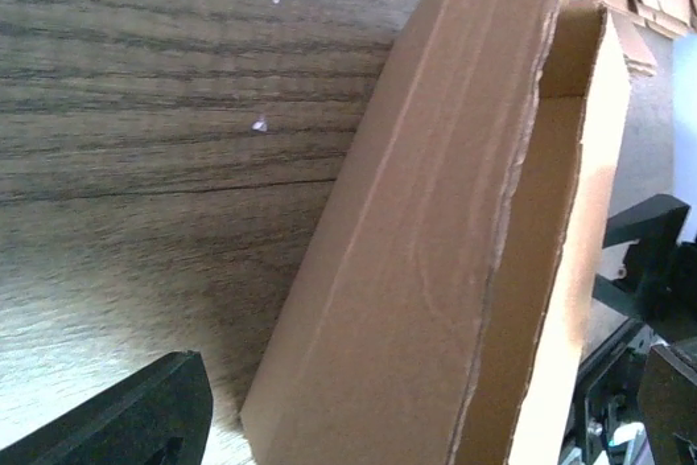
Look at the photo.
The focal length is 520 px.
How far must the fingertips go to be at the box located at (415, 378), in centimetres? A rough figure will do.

2 centimeters

